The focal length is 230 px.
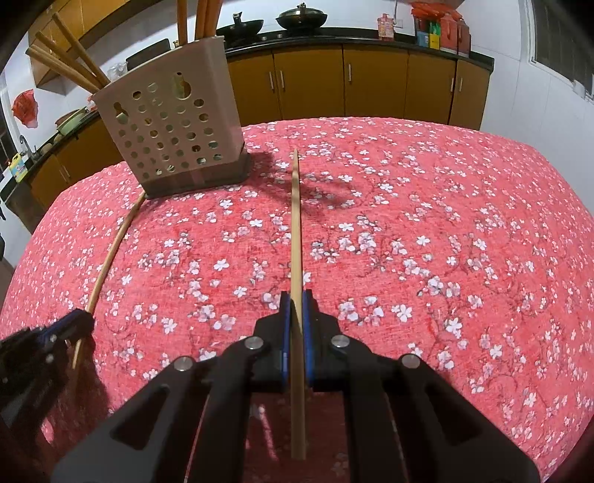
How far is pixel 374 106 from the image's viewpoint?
45.65 inches

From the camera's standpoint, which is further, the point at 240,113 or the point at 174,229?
the point at 240,113

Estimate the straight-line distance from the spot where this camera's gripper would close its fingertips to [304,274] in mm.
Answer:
22

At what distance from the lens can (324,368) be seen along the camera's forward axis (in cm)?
6.6

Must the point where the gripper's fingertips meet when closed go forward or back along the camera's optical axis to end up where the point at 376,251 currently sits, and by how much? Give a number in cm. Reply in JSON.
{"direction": "forward", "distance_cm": 1.9}

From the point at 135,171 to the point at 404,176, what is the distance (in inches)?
11.13

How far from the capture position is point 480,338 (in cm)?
9.7

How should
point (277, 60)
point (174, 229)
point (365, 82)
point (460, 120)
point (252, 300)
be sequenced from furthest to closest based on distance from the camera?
point (460, 120) > point (365, 82) > point (277, 60) > point (174, 229) > point (252, 300)

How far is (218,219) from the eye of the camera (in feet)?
0.605

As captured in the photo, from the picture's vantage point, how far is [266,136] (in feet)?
0.920

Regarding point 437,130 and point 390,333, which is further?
point 437,130

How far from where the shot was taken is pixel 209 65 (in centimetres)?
12.5

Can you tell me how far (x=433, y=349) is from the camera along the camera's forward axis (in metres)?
0.101

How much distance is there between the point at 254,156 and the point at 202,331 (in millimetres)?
197

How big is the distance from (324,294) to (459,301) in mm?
89

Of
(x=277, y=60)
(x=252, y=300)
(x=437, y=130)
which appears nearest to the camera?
(x=252, y=300)

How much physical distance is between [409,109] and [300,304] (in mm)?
1558

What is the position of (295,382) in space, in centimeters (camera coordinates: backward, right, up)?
(-9.8, 0.0, -6.9)

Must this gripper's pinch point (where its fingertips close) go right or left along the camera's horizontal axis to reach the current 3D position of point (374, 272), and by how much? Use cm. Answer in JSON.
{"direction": "right", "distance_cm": 4.9}

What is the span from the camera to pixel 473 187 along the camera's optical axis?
18.6 centimetres

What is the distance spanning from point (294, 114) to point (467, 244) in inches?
51.25

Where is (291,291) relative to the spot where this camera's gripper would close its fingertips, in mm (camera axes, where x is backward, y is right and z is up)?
(-4, -4, 7)

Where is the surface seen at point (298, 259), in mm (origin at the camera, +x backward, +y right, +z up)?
(-146, 1, -11)

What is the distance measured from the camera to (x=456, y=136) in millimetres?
267

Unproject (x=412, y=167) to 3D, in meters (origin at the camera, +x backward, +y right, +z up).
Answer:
(-0.212, 0.124, 0.080)

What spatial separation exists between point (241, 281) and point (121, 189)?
0.871 feet
